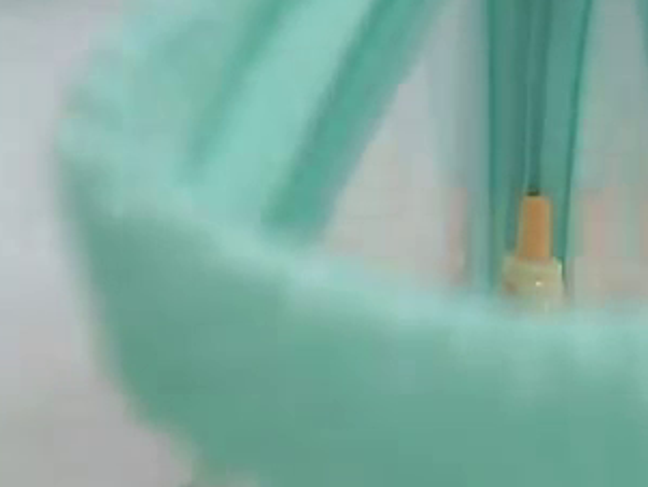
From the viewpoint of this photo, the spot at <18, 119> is 40 centimetres away.
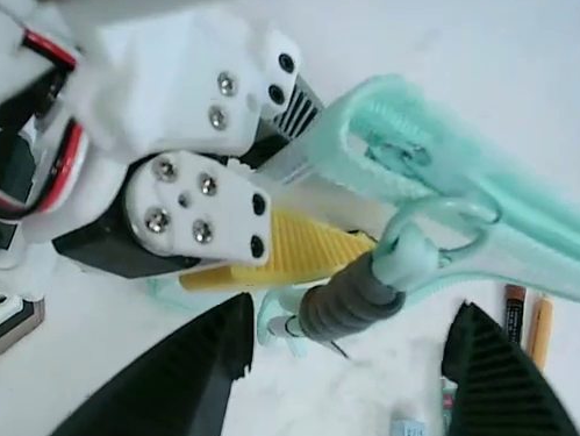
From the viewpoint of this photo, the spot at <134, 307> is 29 centimetres away.
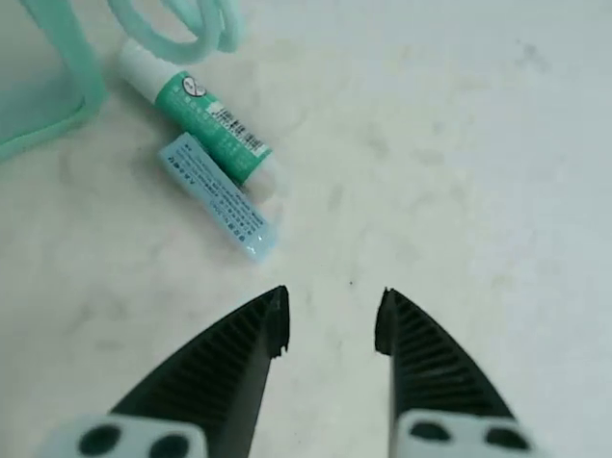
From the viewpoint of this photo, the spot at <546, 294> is 22 centimetres away.
